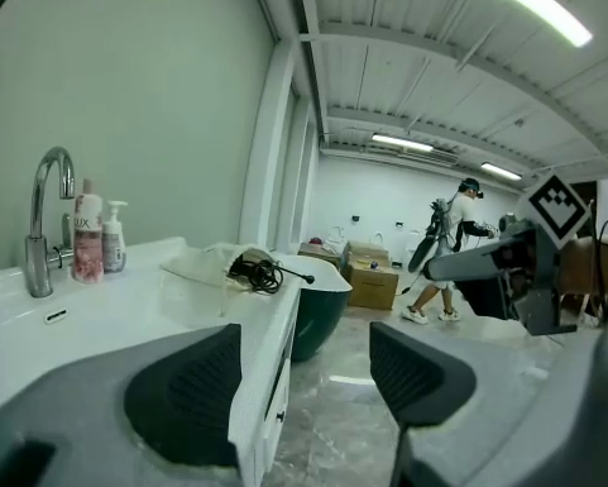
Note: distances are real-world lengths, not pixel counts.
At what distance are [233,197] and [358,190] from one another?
3.40 m

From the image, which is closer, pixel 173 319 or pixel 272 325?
pixel 272 325

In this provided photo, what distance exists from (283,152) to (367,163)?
99.70 inches

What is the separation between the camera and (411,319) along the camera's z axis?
6.221 feet

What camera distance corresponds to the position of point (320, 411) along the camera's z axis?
2.721 feet

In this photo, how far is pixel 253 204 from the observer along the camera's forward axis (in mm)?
1462

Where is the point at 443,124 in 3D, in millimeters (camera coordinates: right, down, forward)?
(2433, -2065, 2532)

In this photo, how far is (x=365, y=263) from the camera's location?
228.9cm

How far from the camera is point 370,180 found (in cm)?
403.9

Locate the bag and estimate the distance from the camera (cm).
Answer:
[201,265], 48.2 cm

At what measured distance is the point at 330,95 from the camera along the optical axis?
2.52 meters

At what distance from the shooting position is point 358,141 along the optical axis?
3768 mm

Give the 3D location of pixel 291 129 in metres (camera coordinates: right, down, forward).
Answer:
(-0.176, -1.525, 2.313)

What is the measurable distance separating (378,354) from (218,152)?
3.966 ft

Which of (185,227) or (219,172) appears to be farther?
(219,172)

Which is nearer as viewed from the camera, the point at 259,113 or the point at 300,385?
the point at 300,385

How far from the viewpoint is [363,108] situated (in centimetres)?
272.2

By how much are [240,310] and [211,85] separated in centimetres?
108.5
